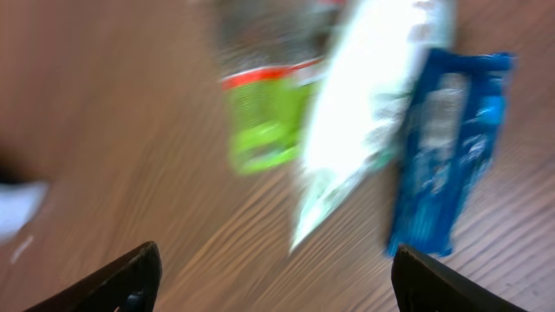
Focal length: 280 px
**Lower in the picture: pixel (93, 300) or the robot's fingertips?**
pixel (93, 300)

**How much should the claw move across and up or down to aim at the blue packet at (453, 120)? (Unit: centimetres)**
12.5 right / 1.1 up

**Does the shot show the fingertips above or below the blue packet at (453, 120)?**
below

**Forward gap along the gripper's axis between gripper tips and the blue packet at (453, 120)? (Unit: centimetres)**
11.8

